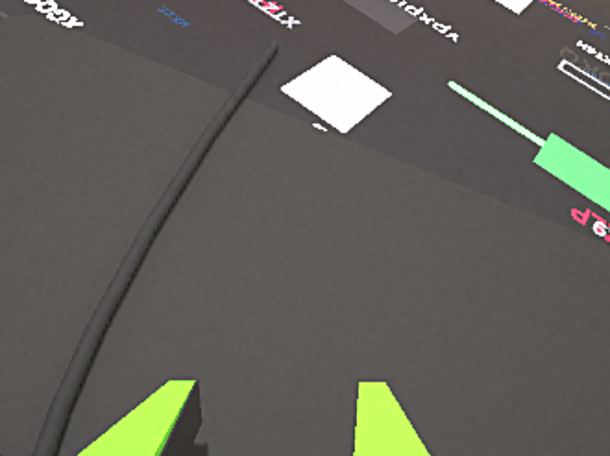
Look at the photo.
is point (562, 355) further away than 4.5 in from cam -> Yes
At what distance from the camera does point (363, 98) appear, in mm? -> 291 mm
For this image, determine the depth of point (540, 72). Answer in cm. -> 35 cm
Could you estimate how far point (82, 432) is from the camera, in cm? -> 18 cm
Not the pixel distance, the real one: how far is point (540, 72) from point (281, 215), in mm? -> 212 mm
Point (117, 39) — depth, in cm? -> 27 cm
